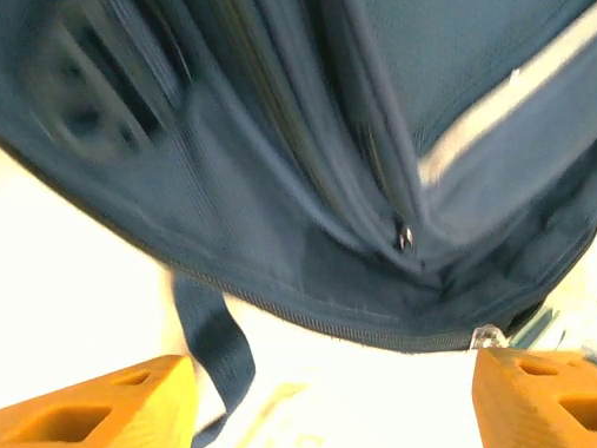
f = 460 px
(1) Answer down or up: on screen, which way is the blue strap located at (217, 341) from the bag located at (371, 130)?
Solution: down
(2) Judging by depth from the camera, is the blue strap located at (217, 341) farther or closer than the bag located at (371, 130)?
Solution: farther
(3) Should the gripper move right or left so that it ends up farther from the bag located at (371, 130)?
Solution: left
(4) To put the blue strap located at (217, 341) where the bag located at (371, 130) is, should it go right or left in the photo?
Solution: right
